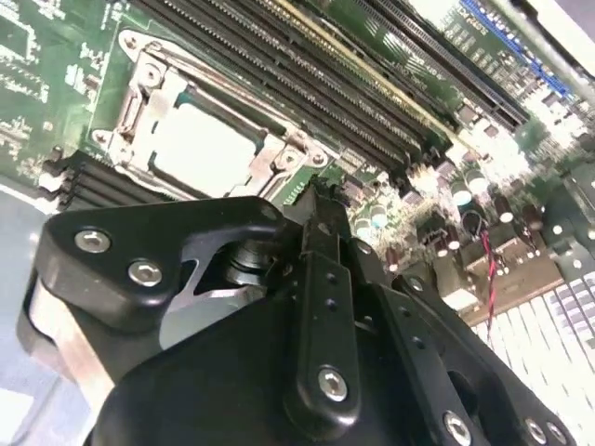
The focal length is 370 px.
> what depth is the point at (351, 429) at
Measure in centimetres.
From the viewpoint of this photo, the point at (351, 429) is 6.2 cm away.
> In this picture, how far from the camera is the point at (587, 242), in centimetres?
The distance from the camera to the point at (587, 242) is 16.1 cm.
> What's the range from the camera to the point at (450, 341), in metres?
From the viewpoint of this photo, the point at (450, 341) is 0.098 m away.
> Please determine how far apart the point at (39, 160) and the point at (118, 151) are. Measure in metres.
The distance separating the point at (39, 160) and the point at (118, 151) is roughly 0.055 m.
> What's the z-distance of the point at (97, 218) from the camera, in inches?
In this image, the depth of the point at (97, 218) is roughly 3.0 in.
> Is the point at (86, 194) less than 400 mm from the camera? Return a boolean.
True
